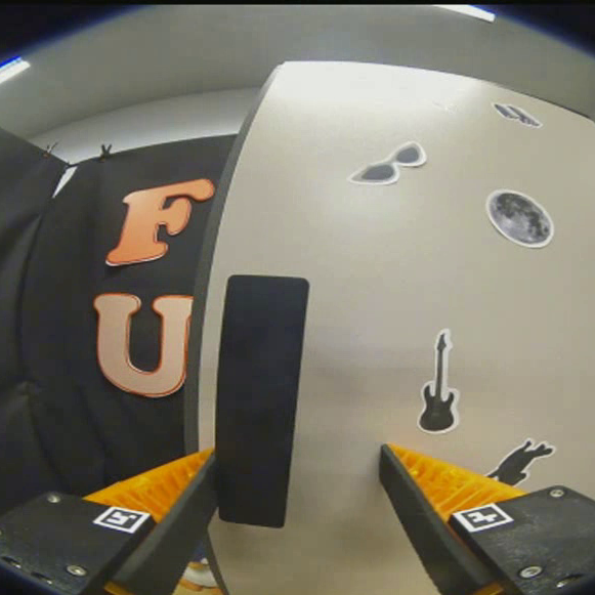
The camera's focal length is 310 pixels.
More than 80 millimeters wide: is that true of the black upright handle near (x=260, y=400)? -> No.
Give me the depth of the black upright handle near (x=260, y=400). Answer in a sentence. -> From the lens, the black upright handle near (x=260, y=400) is about 124 millimeters away.
